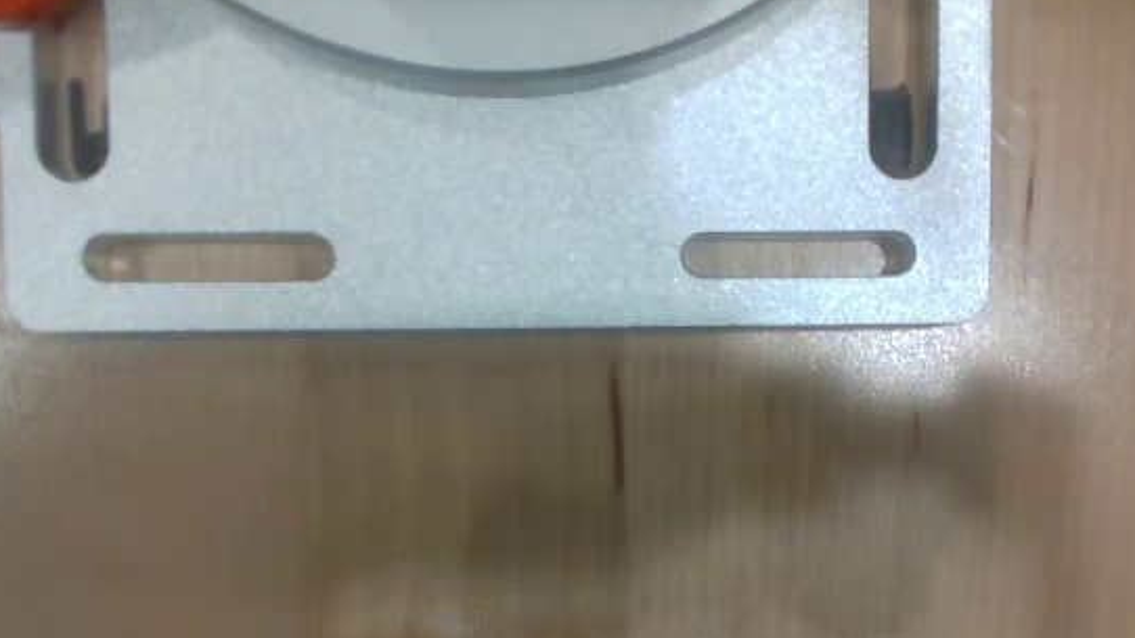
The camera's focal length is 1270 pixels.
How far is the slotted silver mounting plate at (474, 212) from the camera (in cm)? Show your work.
True size: about 12.2 cm
Edge pixels: (3, 154), (989, 154)
Size in pixels = 989 - 3 = 986 px
Distance = focal length * true size / size in pixels = 1270 * 12.2 / 986 = 15.7 cm
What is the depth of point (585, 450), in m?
0.166
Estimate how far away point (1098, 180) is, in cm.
16.4
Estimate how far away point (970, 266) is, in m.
0.162
